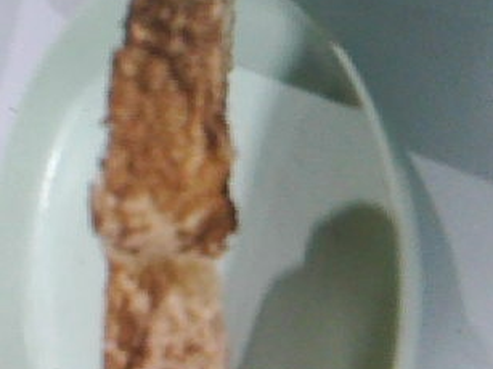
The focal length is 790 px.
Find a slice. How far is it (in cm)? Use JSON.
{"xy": [167, 198], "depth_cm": 8.0}
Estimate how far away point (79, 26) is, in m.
0.265
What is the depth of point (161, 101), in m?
0.084
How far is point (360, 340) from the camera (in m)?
0.192
